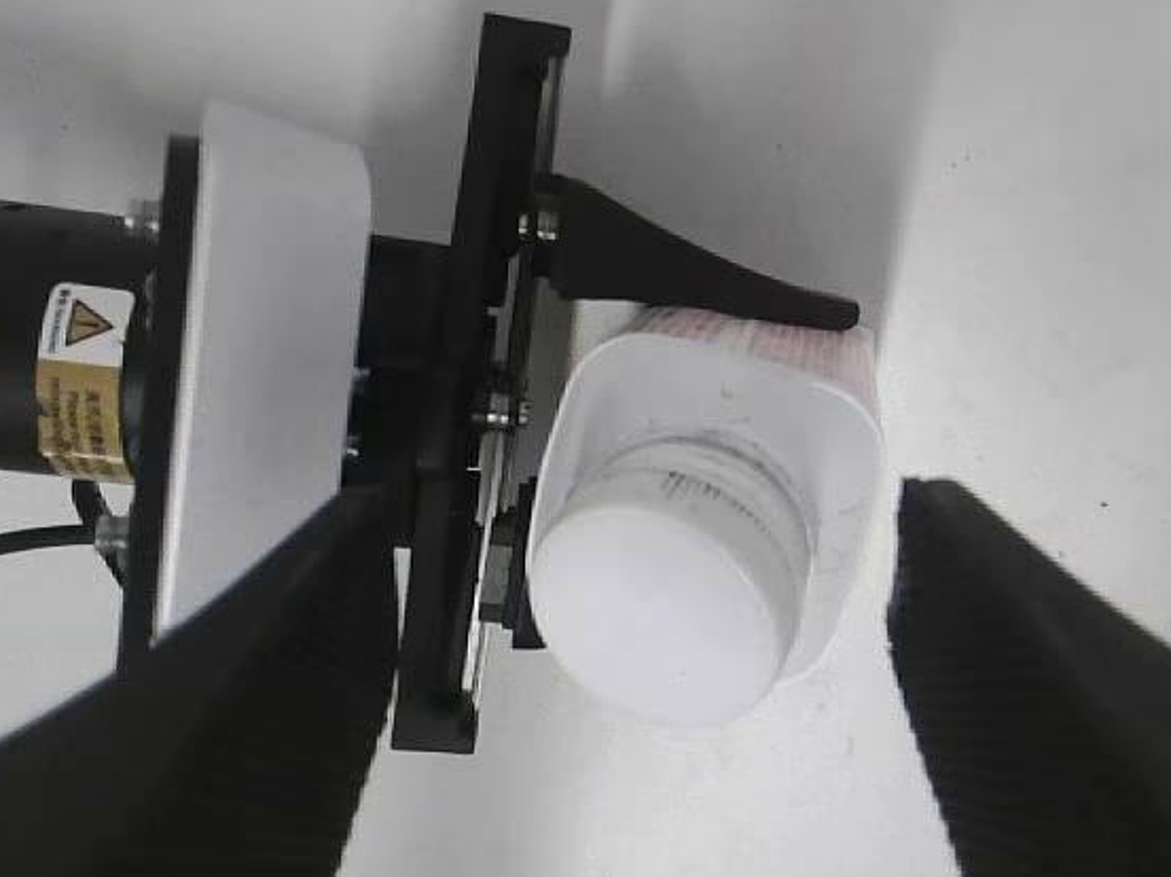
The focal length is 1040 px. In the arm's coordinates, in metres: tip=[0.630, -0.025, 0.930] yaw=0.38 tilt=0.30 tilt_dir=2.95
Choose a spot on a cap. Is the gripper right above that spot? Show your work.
Cap: pixel (672, 606)
Spot straight below the gripper: (691, 478)
Offset right in the picture ≈ -0.002 m
Offset up in the picture ≈ -0.018 m
Picture right, in the arm's axes = (cos(yaw), sin(yaw)) = (cos(0.38), sin(0.38)) = (0.929, 0.371)
Picture up, in the arm's axes = (-sin(yaw), cos(yaw)) = (-0.371, 0.929)
Move = offset right × picture right + offset up × picture up = -0.002 × (0.929, 0.371) + (-0.018) × (-0.371, 0.929) = (0.005, -0.017) m
New position = tip + move = (0.630, -0.025) + (0.005, -0.017) = (0.635, -0.042) m
Length of the move = √(0.005² + (-0.017)²) = 0.018 m
Lined up (within 0.02 m)? 0.018 < 0.02, so yes
